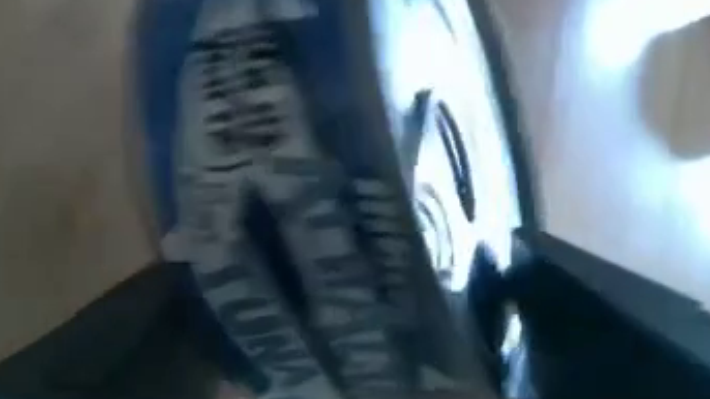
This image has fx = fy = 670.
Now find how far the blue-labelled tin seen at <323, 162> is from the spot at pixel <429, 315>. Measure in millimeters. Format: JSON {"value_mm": 20}
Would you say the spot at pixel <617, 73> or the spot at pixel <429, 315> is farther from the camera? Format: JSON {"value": "spot at pixel <617, 73>"}
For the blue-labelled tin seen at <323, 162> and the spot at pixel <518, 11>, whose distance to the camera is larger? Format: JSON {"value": "spot at pixel <518, 11>"}
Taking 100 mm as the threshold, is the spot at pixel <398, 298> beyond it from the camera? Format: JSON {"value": false}
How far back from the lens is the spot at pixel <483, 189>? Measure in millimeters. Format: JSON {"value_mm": 89}
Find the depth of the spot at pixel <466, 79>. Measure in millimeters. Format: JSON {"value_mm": 88}
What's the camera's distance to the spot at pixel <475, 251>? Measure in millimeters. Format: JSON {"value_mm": 83}
